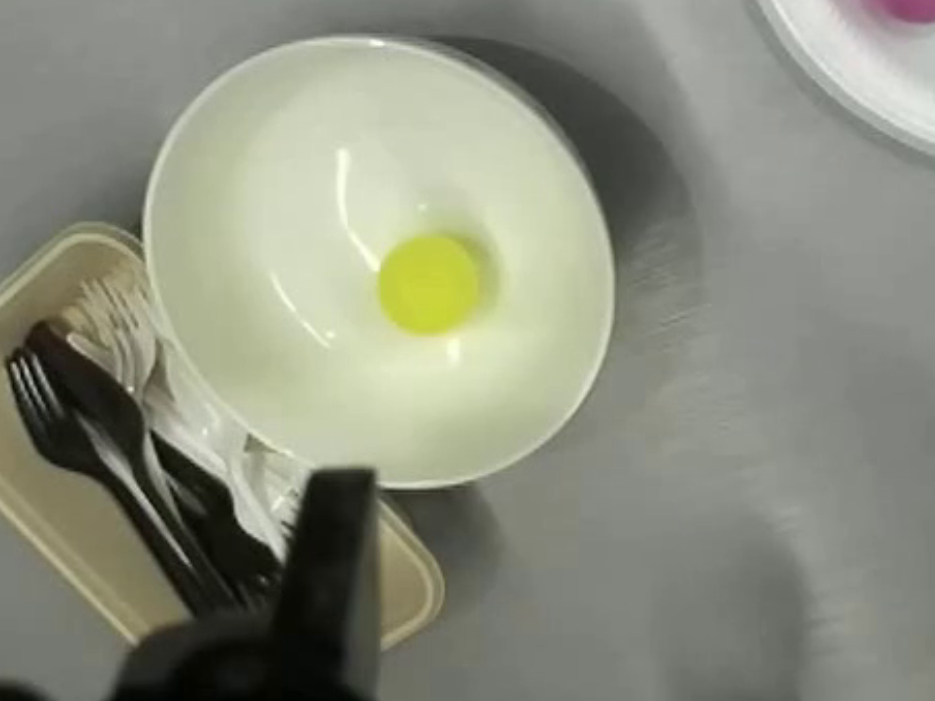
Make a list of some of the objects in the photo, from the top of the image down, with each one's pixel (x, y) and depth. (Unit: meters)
1. white bowl: [276, 199], 0.594 m
2. yellow ball: [429, 284], 0.584 m
3. white plastic fork: [112, 319], 0.662 m
4. black plastic fork: [65, 437], 0.680 m

